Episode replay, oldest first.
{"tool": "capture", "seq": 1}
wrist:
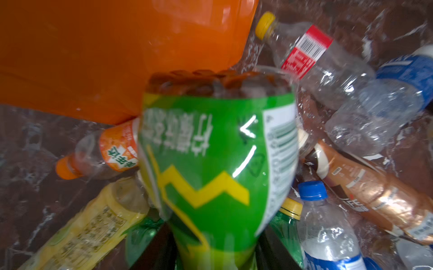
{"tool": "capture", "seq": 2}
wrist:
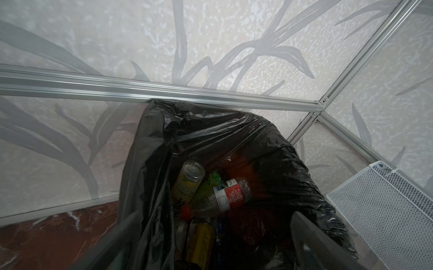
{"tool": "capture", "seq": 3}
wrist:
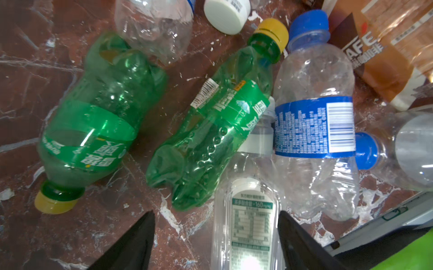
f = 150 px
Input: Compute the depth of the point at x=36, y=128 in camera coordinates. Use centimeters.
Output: Estimated at 18 centimetres.
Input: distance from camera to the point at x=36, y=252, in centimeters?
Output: It's roughly 18 centimetres from the lens.
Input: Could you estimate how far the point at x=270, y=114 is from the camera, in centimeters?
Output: About 13 centimetres.
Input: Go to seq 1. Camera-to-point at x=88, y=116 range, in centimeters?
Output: That's 15 centimetres.
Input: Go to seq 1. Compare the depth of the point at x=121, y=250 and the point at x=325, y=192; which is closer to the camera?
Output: the point at x=325, y=192
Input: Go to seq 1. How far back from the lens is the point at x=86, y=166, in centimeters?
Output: It's 18 centimetres away.
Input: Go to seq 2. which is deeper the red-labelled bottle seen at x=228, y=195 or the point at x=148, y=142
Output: The red-labelled bottle seen at x=228, y=195 sits farther back.
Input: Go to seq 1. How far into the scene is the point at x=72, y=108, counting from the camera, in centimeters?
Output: It's 13 centimetres away.
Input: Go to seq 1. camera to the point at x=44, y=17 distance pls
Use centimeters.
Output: Roughly 7 centimetres from the viewpoint.
